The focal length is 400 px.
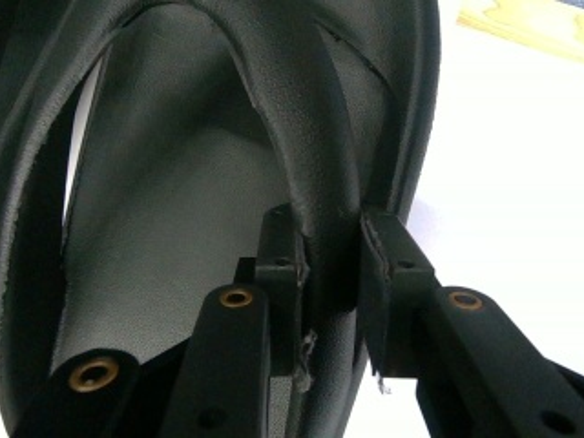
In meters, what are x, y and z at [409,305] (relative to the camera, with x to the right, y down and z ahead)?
(0.022, 0.016, 0.075)

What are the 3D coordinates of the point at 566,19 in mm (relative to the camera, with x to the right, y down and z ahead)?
(224, -163, 323)

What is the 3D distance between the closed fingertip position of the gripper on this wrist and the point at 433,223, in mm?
221

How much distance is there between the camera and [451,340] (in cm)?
6.3

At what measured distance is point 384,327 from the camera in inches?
3.01

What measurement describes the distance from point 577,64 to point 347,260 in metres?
0.33

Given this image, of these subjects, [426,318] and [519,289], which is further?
[519,289]

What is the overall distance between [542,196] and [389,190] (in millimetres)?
255

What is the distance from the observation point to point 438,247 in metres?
0.31

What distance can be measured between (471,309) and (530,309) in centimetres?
27.9

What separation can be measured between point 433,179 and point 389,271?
0.838ft

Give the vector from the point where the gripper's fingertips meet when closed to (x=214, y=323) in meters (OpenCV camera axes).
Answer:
(-0.020, 0.011, -0.048)

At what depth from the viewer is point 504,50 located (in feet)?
1.02

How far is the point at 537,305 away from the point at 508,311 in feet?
0.07

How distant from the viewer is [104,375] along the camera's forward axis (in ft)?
0.19

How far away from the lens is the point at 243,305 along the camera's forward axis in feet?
0.23

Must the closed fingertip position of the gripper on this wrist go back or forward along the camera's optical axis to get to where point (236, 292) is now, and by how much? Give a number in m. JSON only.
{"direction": "back", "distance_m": 0.039}

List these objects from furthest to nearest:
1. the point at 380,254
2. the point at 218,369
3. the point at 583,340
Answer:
the point at 583,340
the point at 380,254
the point at 218,369

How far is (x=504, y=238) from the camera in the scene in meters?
0.30

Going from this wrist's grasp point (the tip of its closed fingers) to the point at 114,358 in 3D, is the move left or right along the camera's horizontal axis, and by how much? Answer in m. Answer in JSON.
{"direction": "left", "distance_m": 0.034}

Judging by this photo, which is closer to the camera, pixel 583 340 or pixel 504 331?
pixel 504 331

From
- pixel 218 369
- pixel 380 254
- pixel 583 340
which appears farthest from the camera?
pixel 583 340

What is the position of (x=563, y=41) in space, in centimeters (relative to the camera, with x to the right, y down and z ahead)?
(22.0, -14.4, 32.1)

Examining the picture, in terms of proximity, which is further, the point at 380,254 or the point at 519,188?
the point at 519,188

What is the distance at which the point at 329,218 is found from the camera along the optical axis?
89mm

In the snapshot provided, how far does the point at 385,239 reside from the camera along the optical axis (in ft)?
0.28

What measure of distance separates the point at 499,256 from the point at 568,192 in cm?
7.2
